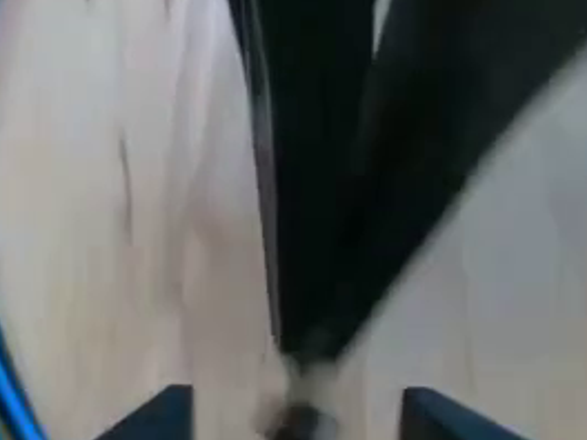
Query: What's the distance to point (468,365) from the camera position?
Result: 14.1 cm
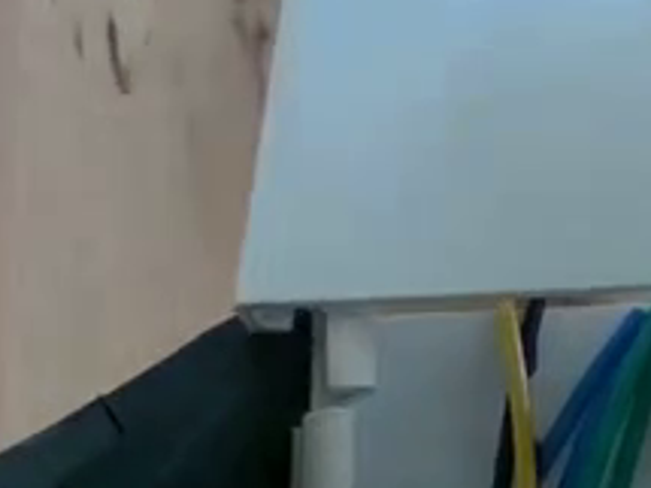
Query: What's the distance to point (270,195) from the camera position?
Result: 8.7 cm
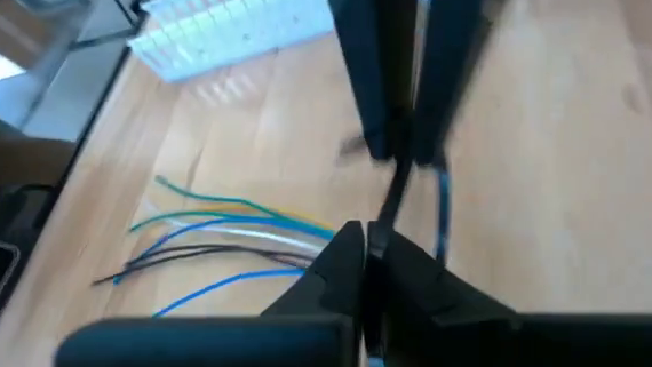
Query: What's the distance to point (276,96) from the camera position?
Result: 27.0 cm
